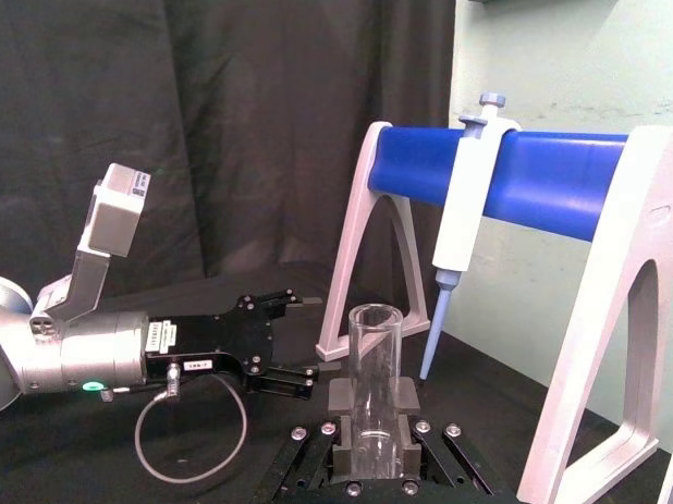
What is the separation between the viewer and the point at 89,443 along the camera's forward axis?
0.392m

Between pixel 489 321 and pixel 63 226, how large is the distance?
0.807 meters

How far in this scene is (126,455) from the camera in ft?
1.241

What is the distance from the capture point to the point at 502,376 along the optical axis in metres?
0.493

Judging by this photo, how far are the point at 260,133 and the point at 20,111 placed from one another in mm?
343

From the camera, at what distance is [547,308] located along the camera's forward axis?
0.788 metres

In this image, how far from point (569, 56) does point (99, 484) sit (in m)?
0.808

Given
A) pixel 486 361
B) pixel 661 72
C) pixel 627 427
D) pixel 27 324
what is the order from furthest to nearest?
pixel 661 72 > pixel 486 361 > pixel 627 427 > pixel 27 324

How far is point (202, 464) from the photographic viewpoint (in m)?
0.368

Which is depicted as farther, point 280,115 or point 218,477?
point 280,115

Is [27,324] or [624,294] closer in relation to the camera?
[624,294]

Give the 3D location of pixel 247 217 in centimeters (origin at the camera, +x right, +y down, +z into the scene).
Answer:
(-16.4, -6.4, 79.4)

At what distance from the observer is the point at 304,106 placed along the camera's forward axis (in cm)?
77.3

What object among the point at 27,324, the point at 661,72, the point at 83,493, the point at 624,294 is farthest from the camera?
the point at 661,72

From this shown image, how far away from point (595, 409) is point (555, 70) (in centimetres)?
58.0

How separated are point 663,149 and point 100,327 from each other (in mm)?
381

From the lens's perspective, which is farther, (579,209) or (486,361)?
(486,361)

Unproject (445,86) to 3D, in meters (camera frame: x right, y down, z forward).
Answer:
(0.208, -0.314, 0.811)

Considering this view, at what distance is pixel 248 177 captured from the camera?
0.771 metres

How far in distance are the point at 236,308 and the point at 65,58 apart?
1.506 feet

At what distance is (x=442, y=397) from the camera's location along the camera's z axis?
45.7 cm

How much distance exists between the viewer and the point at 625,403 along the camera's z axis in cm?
36.0

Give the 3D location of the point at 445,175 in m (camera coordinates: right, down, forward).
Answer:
(0.098, -0.068, 0.383)
